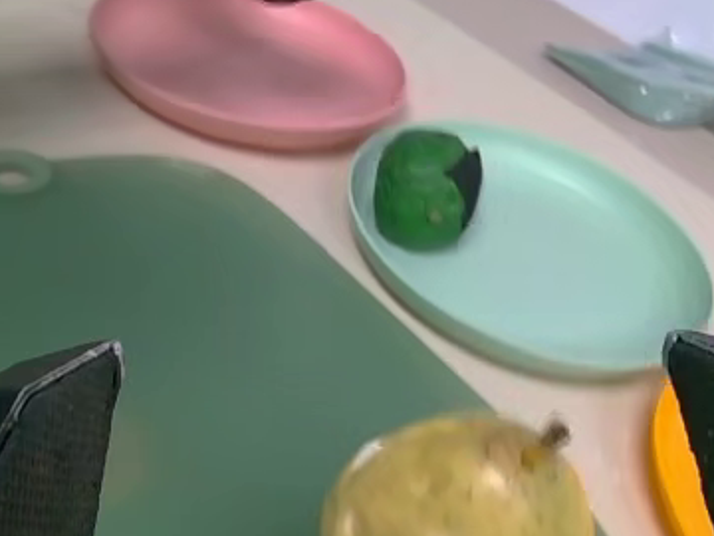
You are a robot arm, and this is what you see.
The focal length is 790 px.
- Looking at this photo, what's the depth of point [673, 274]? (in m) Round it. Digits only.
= 0.41
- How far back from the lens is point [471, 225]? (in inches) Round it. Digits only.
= 16
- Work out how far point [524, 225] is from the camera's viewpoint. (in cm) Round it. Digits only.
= 43
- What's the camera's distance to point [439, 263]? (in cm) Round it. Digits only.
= 38
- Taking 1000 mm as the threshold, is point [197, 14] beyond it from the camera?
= Nope.
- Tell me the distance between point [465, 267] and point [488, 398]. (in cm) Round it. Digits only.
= 8
